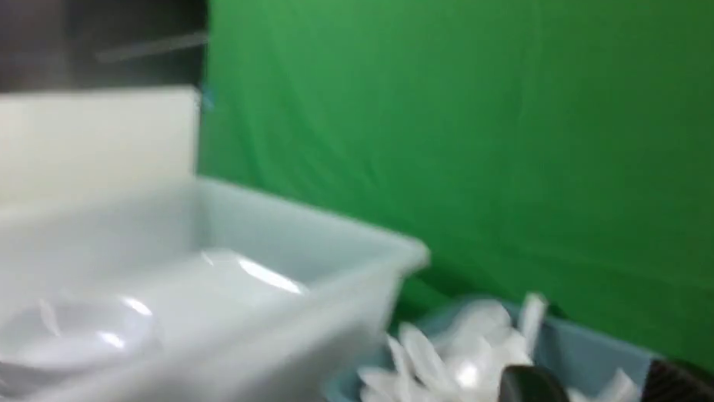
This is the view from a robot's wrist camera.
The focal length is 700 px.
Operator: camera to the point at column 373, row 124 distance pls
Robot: 33 in.
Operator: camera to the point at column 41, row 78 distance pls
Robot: 73 in.
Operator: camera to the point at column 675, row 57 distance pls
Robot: 25 in.
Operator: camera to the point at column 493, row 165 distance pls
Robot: 30 in.
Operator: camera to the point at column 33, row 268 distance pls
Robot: 31 in.
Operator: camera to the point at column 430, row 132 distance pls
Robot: 32 in.
